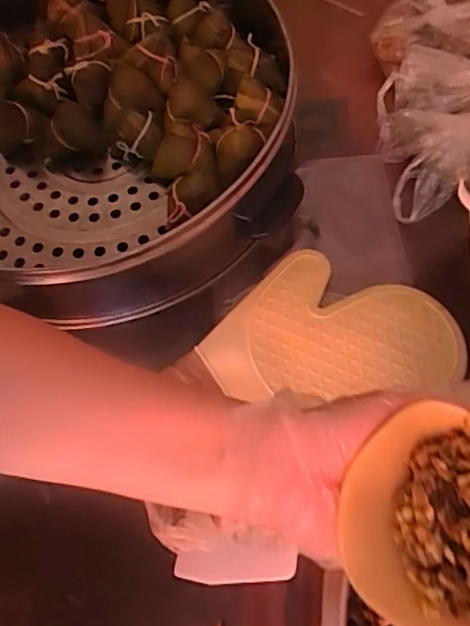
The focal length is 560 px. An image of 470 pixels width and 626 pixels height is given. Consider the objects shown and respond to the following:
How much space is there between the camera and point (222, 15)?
631mm

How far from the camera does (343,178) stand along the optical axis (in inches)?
24.16

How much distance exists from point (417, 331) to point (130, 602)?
0.329 meters

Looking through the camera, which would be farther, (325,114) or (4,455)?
(325,114)

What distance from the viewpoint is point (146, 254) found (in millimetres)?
469

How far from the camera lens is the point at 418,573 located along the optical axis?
30.9 cm

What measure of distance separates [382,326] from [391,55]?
33.4 centimetres

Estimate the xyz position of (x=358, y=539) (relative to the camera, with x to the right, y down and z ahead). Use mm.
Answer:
(63, 113, 313)

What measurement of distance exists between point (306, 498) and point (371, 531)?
0.039 m

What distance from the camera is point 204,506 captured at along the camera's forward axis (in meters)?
0.320

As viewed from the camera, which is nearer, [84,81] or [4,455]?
[4,455]

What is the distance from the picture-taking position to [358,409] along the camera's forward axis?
12.67 inches

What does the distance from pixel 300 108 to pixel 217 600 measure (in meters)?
0.526

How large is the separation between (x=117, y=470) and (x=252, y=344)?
0.234 metres

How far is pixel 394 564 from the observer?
1.038 ft

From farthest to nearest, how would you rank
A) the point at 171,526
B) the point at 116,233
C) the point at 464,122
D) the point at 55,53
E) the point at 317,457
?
the point at 55,53 → the point at 116,233 → the point at 464,122 → the point at 171,526 → the point at 317,457

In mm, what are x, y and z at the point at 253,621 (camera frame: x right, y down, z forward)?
(13, 226, 469)

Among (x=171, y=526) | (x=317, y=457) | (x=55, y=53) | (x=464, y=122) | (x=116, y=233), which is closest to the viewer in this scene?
(x=317, y=457)

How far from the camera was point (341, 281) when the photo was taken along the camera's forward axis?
2.006ft

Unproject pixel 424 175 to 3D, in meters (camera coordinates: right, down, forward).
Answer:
(0.191, -0.141, 0.554)

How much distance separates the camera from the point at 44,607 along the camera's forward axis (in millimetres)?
486

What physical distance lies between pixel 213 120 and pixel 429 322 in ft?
1.043

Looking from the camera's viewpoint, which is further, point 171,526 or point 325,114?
point 325,114
